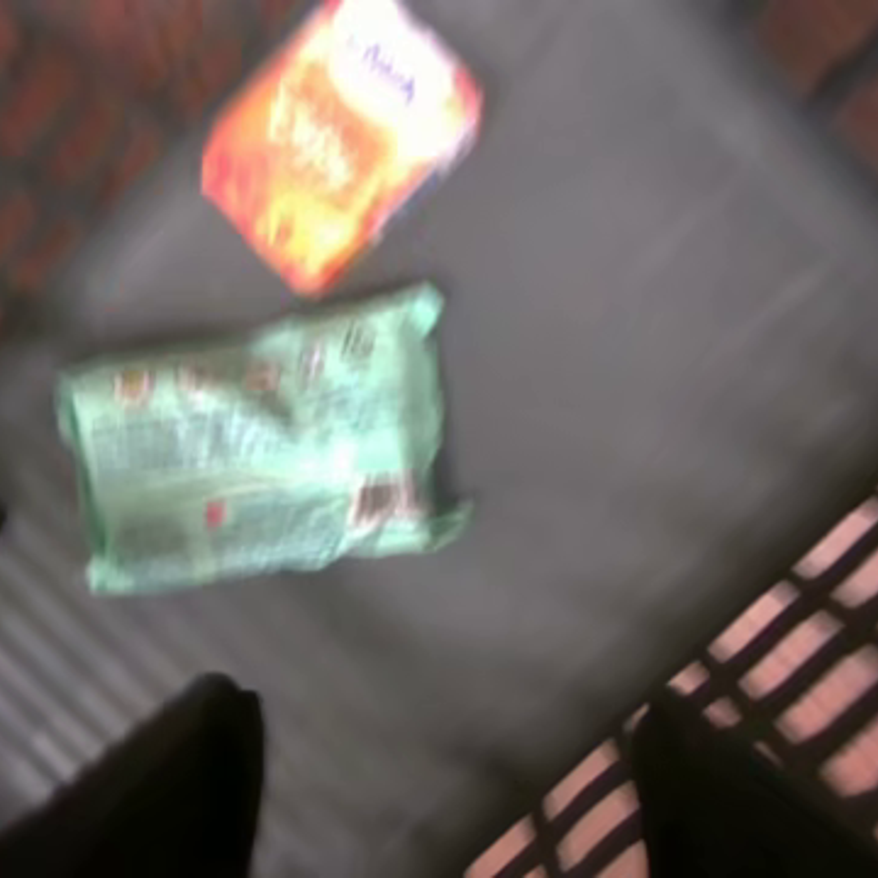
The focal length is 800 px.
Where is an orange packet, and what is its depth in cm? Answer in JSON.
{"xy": [352, 120], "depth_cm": 23.2}
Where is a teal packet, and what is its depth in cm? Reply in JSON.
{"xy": [254, 442], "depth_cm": 24.4}
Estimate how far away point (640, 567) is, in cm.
26.6
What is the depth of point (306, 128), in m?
0.233
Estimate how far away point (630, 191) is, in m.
0.258
